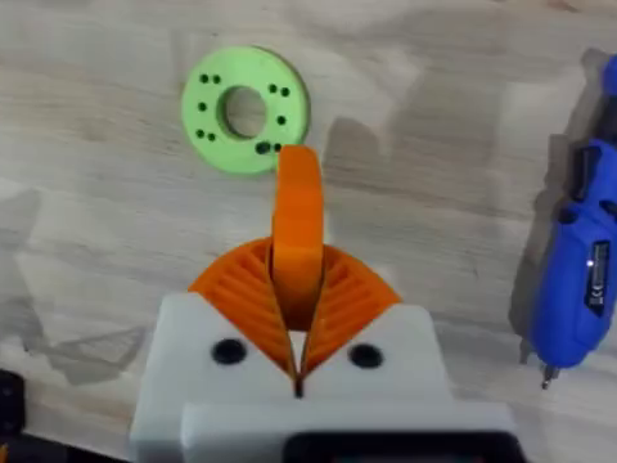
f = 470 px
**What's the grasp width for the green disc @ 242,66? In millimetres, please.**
The green disc @ 242,66: about 90 mm.

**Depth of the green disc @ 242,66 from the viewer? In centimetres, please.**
31.8 cm, roughly.

